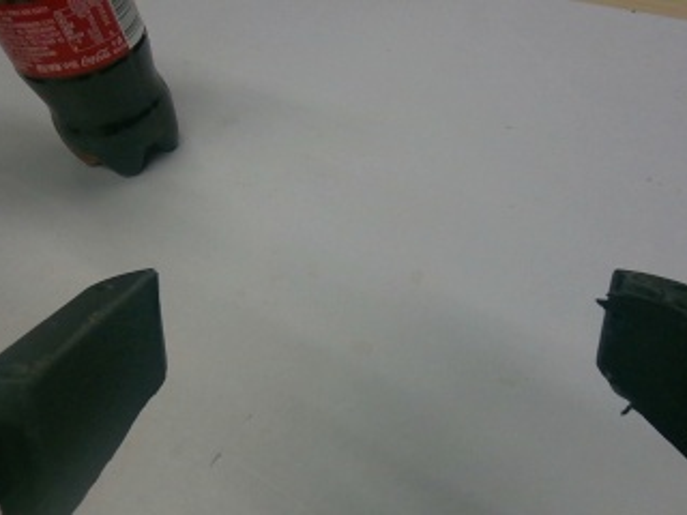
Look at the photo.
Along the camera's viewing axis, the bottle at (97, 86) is 21.0cm out.
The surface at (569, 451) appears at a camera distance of 16.5cm.
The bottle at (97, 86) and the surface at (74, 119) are 2.4cm apart.
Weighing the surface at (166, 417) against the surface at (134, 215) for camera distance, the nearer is the surface at (166, 417).
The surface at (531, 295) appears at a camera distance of 20.2cm.
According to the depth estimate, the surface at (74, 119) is 22.1cm from the camera.
